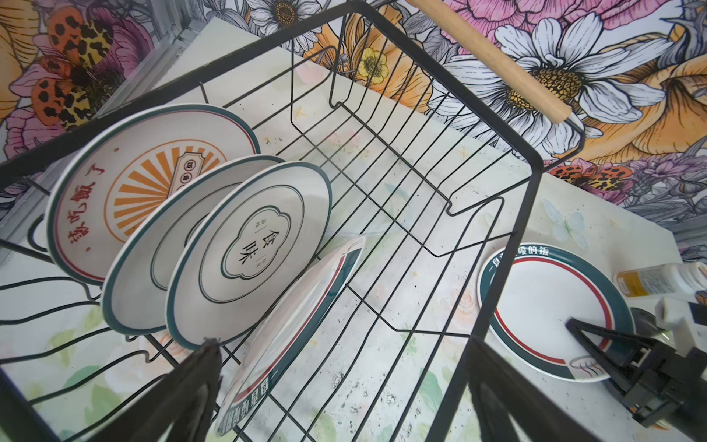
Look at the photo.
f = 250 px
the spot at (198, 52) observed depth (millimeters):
409
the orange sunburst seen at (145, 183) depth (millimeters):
200
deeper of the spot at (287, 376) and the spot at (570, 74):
spot at (570, 74)
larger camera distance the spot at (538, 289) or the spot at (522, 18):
spot at (538, 289)
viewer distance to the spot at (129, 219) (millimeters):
203
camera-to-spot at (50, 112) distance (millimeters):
312
